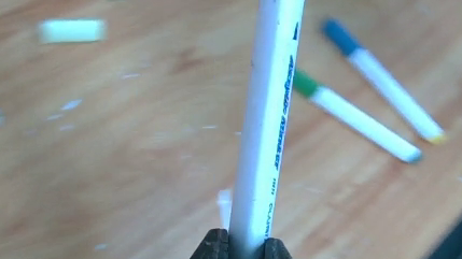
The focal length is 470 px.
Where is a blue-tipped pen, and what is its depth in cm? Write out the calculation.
Pixel: (389, 84)
Edges: (327, 22), (438, 140)
Apparent size = sqrt((438 - 327)^2 + (140 - 22)^2) = 162 px
Real size: about 12.1 cm
Depth = focal length * real size / apparent size = 470 * 12.1 / 162 = 35.1 cm
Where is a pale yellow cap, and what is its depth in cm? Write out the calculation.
Pixel: (72, 30)
Edges: (39, 31), (105, 30)
Apparent size = sqrt((105 - 39)^2 + (31 - 30)^2) = 66 px
Real size: about 3.5 cm
Depth = focal length * real size / apparent size = 470 * 3.5 / 66 = 24.9 cm
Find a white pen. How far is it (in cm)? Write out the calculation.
Pixel: (269, 108)
Edges: (247, 97), (290, 103)
Apparent size = sqrt((290 - 247)^2 + (103 - 97)^2) = 43 px
Real size: about 1.2 cm
Depth = focal length * real size / apparent size = 470 * 1.2 / 43 = 13.1 cm
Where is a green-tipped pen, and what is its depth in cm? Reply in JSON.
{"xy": [355, 118], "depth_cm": 32.1}
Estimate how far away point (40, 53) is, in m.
0.250
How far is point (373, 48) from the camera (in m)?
0.353
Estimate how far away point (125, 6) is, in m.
0.277
